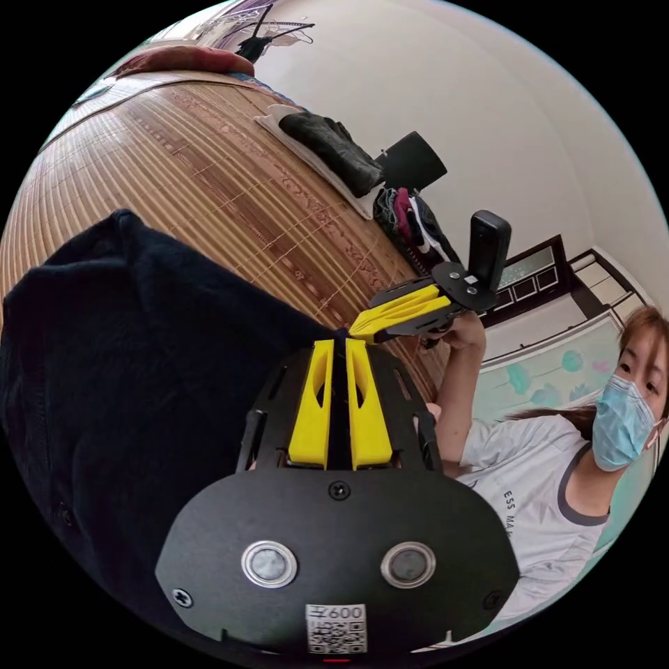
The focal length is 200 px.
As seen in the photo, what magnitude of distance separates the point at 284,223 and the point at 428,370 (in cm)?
45.1

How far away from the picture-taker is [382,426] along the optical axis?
2.84 inches

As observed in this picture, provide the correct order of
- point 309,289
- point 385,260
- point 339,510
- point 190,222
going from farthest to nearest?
point 385,260
point 309,289
point 190,222
point 339,510

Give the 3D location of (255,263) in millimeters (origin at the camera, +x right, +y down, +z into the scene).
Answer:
(-103, -97, 229)

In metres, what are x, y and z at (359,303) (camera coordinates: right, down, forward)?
(0.039, -0.060, 0.327)

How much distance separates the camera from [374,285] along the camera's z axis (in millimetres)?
363

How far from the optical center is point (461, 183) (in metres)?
1.79

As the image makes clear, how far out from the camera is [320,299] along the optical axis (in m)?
0.29

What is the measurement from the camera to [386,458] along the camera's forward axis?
0.06m

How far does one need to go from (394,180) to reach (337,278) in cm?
243.0

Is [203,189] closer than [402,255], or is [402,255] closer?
[203,189]

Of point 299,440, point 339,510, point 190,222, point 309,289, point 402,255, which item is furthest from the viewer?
point 402,255

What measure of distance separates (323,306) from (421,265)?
490mm

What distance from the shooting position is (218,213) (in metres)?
0.20

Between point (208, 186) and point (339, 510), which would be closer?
point (339, 510)

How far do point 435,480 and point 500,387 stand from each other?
345.2 centimetres

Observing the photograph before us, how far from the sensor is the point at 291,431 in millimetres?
70

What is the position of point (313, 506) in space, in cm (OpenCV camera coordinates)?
(-0.6, 4.6, 4.2)

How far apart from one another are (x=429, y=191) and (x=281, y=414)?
310.5cm

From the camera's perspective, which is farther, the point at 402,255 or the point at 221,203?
the point at 402,255

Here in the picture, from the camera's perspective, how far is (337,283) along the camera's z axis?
0.31 meters

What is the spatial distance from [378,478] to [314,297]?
0.26 m

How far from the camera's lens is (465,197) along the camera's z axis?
74.82 inches
